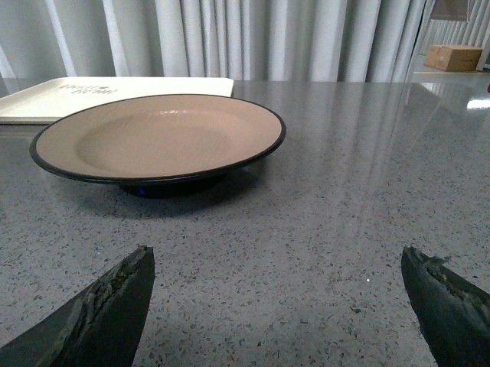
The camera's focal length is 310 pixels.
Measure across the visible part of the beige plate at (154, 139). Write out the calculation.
Physical span ≈ 21.1 cm
Opposite edges: (30, 149), (285, 128)
Span in the image = √((285 − 30)² + (149 − 128)²) = 256 px
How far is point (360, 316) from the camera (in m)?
0.16
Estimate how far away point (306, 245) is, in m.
0.21
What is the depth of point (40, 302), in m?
0.17
